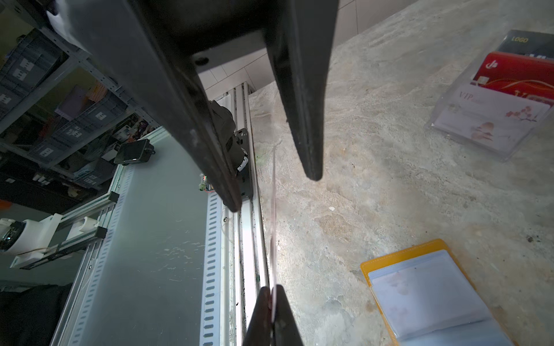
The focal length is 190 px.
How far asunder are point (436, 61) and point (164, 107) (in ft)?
1.675

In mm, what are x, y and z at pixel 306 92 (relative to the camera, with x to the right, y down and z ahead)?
(14, -31, 69)

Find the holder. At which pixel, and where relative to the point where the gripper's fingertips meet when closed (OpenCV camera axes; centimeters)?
(419,293), offset (18.2, 6.8, 13.5)

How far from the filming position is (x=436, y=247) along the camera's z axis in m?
0.245

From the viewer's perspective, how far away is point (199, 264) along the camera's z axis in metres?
0.391

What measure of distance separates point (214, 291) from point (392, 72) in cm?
53.4

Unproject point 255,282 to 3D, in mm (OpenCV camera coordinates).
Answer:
(-20, 151, 329)

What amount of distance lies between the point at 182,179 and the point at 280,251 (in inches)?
13.83

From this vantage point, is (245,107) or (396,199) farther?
(245,107)

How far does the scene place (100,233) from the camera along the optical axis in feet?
1.885

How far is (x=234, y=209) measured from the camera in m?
0.087

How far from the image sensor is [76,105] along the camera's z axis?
188.2 centimetres

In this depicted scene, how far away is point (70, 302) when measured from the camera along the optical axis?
1.703ft

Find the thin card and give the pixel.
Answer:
(273,209)

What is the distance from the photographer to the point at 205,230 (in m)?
0.423

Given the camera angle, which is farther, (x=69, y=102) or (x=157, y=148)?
(x=69, y=102)

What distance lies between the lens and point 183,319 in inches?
13.87

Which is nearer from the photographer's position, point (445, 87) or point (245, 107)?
point (445, 87)

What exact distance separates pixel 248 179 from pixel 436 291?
13.26 inches
